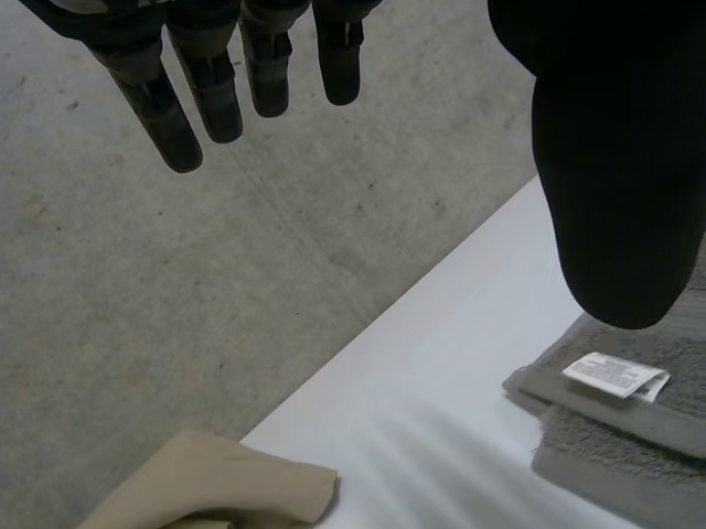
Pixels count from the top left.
Q: How far apart, point to point, are pixel (259, 258) and pixel (545, 452) (inches)?
A: Best guess: 18.3 inches.
Q: Which object lies further away from the lens, pixel (522, 362) or pixel (88, 324)?
A: I'd go with pixel (88, 324).
Q: Please identify which of pixel (545, 452) and pixel (353, 109) is nearest the camera.
A: Going with pixel (545, 452).
Q: How far is pixel (103, 317) from me, looking through this camera (inches)?
A: Close to 22.3 inches.
